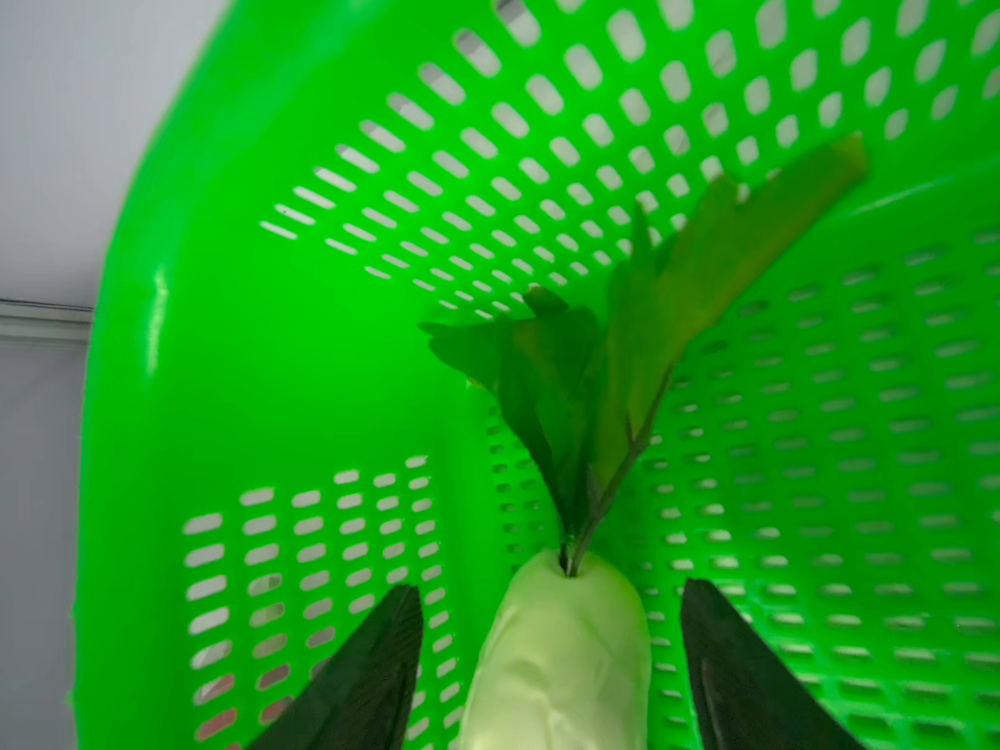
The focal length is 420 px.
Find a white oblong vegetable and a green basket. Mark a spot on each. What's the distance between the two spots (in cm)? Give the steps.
White oblong vegetable: pixel (560, 685), depth ≈ 9.1 cm
Green basket: pixel (898, 467), depth ≈ 9.5 cm
Gap in the image plane ≈ 8.8 cm
Depth gap = 9.5 - 9.1 = 0.4 cm
Straight-line distance = √(gap in the image plane² + depth gap²) = √(8.8² + 0.4²) = 8.8 cm
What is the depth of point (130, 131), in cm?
22.2
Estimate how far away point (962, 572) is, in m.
0.089
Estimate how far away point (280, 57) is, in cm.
6.1
